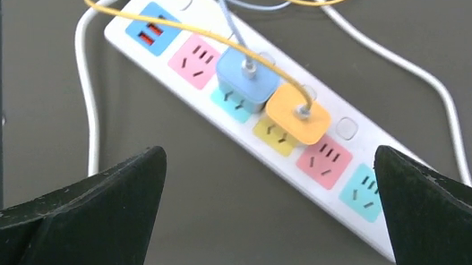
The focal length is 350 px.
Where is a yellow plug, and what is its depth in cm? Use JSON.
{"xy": [308, 130], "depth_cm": 23.0}
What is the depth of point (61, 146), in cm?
27.8
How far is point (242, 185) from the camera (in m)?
0.289
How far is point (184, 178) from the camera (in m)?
0.284
